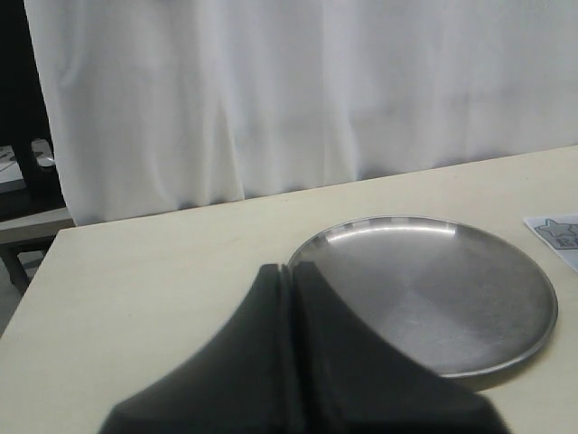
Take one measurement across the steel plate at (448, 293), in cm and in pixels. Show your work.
Real size ≈ 24.7 cm
Opposite edges: (347, 222), (535, 352)
Apparent size = √((535 - 347)² + (352 - 222)²) = 229 px
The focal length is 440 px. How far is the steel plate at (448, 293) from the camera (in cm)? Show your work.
Distance from the camera = focal length × real size / apparent size = 440 × 24.7 / 229 = 47.5 cm
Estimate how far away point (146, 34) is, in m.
0.573
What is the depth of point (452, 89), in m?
0.690
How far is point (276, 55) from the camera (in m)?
0.617
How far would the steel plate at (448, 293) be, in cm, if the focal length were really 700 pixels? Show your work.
Distance from the camera = focal length × real size / apparent size = 700 × 24.7 / 229 = 75.5 cm
